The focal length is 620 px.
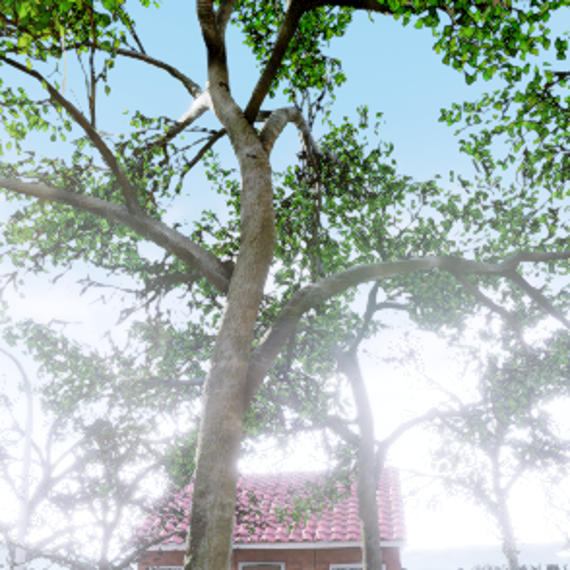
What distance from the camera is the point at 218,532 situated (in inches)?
219

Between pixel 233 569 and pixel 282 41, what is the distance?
63.3ft

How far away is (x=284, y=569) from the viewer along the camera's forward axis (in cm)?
2156

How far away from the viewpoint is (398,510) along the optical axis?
75.1 ft

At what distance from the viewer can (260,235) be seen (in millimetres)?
7257

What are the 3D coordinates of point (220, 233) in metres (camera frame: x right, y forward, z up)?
(-2.20, 20.14, 1.43)

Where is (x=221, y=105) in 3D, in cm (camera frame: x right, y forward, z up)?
(-91, 870, 225)

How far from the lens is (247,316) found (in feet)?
22.0

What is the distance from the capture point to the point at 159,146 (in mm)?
11316

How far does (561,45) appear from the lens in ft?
33.2

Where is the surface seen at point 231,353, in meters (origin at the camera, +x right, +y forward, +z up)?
(-0.59, 6.43, -0.76)

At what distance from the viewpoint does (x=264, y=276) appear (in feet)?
23.3

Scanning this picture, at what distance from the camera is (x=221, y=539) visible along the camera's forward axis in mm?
5552
